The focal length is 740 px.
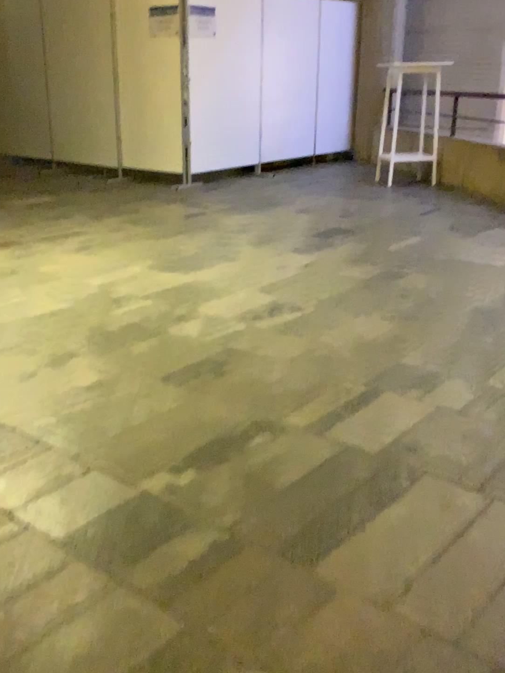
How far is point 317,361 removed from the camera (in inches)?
116

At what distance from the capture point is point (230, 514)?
6.24 feet

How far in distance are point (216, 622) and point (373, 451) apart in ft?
2.91

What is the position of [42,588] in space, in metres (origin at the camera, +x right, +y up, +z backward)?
(-0.46, -0.56, -1.61)

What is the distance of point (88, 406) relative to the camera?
249 centimetres

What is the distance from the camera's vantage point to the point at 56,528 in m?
1.83

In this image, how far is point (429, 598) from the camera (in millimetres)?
1614

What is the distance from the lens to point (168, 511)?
6.27ft

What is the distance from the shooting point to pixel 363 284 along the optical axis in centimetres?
400

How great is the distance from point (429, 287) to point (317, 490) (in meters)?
2.19

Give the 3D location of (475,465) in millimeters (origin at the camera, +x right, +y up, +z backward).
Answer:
(647, -377, -2175)

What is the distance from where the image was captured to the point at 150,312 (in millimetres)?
3466

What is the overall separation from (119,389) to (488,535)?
1357 mm

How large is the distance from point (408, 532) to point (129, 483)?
2.49 ft

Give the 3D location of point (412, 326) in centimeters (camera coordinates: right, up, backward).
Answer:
(72, 4, -337)

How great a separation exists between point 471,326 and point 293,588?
6.72 ft

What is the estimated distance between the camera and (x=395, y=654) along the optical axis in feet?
4.77
